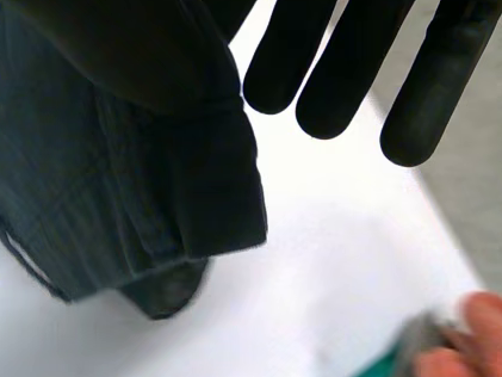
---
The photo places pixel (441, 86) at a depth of 118 millimetres.
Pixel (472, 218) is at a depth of 713 millimetres.
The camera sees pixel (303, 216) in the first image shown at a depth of 520 millimetres.
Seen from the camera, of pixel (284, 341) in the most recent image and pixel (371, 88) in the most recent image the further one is pixel (371, 88) in the most recent image.
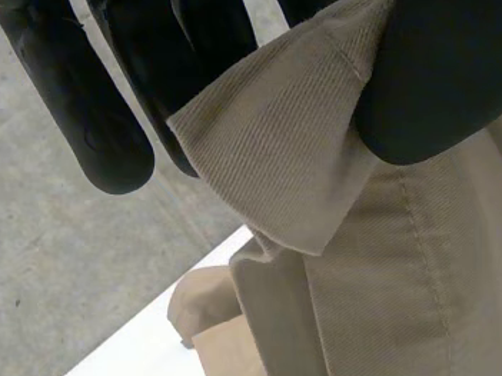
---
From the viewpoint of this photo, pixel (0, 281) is 631 millimetres away.
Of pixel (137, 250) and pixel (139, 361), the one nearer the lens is pixel (139, 361).
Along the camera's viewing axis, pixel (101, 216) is 670 millimetres out.
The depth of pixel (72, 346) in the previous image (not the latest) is 319 millimetres.
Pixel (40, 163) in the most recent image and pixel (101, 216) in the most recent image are 91 millimetres apart.
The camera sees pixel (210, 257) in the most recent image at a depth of 695 millimetres.
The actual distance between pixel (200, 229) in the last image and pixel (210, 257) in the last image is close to 42 millimetres.
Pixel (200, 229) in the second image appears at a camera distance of 716 millimetres.
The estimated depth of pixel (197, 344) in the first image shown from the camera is 375 millimetres.
